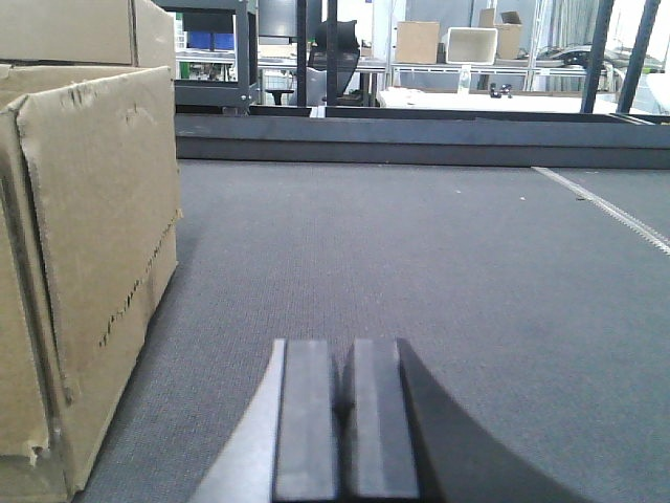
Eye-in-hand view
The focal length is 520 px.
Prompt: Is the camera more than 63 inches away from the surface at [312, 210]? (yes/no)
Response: No

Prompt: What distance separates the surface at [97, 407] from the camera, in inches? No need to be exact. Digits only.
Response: 12

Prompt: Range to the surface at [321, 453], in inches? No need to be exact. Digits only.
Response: 3

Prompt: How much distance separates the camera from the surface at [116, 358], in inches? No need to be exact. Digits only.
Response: 13

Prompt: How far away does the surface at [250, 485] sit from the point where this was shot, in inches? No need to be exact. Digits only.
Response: 3

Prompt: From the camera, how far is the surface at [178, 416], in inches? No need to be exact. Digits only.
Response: 13

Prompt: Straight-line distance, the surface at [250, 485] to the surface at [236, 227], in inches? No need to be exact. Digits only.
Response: 23

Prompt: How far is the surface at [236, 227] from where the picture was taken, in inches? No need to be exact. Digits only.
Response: 26

